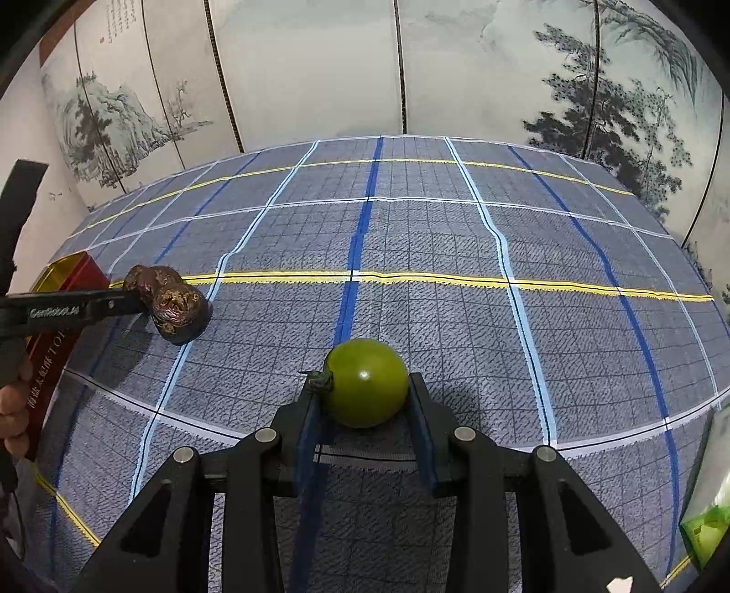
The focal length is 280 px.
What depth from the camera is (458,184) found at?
25.5 centimetres

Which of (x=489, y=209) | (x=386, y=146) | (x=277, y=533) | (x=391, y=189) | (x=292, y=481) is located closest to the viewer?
(x=292, y=481)

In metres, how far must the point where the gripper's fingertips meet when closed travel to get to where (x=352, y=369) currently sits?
0.033

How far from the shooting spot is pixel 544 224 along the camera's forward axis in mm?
204

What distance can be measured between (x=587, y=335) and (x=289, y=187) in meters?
0.309

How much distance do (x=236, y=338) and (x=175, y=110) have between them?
114.7 centimetres

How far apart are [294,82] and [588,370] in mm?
829

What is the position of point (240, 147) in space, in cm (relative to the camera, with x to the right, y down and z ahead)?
(-37.9, -50.5, 70.8)

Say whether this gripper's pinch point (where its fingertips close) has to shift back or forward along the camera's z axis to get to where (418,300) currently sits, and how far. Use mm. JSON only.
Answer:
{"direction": "forward", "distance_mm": 31}

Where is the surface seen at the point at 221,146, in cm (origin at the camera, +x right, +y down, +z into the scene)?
(-47.6, -55.0, 74.0)

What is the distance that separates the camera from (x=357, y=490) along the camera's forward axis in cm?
9.8

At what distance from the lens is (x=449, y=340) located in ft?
0.463

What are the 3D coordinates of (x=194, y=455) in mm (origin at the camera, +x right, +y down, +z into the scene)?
(-49, 43, 63)

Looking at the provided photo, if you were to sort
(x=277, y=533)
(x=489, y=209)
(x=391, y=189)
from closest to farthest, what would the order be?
(x=277, y=533), (x=489, y=209), (x=391, y=189)

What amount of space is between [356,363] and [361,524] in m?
0.068

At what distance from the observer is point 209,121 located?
26.55 inches

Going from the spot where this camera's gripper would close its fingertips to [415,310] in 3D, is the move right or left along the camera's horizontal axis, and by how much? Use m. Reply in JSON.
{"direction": "right", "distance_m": 0.029}

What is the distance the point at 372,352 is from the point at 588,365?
0.413 ft

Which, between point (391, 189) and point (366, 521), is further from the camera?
point (391, 189)

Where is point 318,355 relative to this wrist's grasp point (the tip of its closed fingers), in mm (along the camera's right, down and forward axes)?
(-24, -13, 14)

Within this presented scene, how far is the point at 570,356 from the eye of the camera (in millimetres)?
124

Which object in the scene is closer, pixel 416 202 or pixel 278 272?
pixel 278 272

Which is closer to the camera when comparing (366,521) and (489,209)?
(366,521)

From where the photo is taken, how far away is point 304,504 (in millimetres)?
95

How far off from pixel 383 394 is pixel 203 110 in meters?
1.041

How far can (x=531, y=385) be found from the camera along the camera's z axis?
0.388ft

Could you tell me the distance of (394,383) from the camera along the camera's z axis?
0.100 meters
